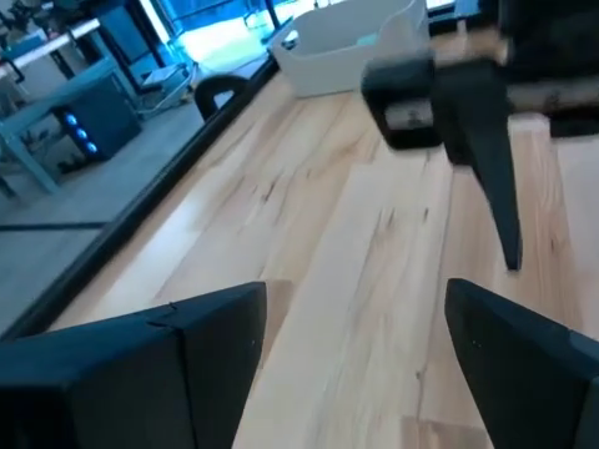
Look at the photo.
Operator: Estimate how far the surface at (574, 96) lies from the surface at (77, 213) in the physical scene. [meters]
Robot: 2.815 meters
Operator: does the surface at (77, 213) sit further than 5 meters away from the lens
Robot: no
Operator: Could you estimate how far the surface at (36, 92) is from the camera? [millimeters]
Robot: 3048 millimeters
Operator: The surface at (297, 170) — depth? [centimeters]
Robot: 42.7 centimeters
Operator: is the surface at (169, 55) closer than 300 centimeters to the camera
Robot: no
